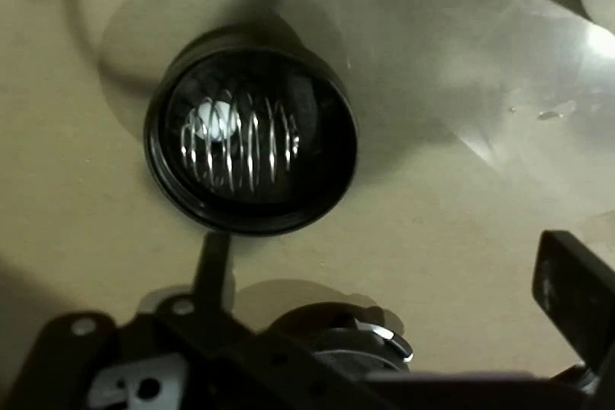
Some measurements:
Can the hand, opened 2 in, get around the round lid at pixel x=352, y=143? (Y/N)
N
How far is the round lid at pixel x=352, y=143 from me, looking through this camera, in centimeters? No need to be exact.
It's 24 cm away.
